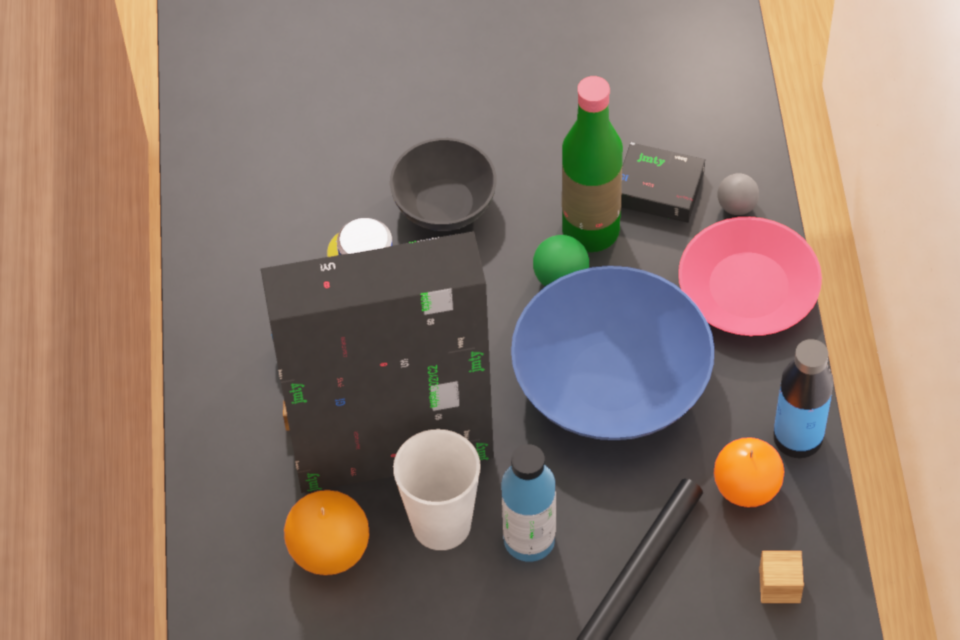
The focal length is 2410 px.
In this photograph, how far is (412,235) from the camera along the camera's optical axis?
97.79 inches

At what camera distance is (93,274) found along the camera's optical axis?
2878 mm

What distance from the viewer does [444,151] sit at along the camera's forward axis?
2.507 meters

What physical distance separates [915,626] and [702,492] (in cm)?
95.6

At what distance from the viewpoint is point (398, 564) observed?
227.8cm

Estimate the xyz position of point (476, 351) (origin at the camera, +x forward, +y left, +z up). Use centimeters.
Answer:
(216.9, 0.3, -2.8)

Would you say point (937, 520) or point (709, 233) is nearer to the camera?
point (709, 233)

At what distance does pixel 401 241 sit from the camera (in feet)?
8.137

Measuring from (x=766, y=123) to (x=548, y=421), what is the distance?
0.433 m

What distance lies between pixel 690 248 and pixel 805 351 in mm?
262

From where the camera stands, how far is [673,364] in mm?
2378

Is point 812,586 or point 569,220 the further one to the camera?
point 569,220

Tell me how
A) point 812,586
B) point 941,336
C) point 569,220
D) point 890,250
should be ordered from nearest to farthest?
point 812,586 → point 569,220 → point 941,336 → point 890,250

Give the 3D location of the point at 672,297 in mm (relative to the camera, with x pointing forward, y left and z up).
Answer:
(2384, -191, 22)

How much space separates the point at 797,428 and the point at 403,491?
0.385 m

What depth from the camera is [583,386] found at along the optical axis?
93.48 inches

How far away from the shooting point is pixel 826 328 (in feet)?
11.161
